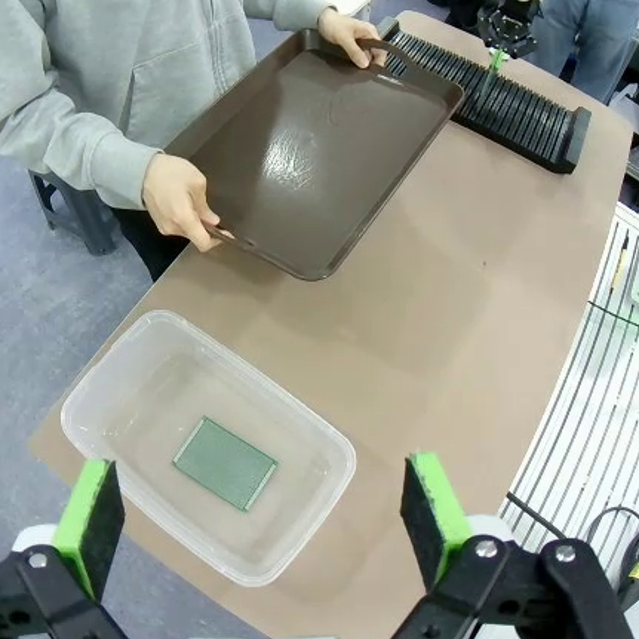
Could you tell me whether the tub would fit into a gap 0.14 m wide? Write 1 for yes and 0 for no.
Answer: 0
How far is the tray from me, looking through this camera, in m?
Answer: 0.695 m
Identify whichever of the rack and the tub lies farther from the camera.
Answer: the rack
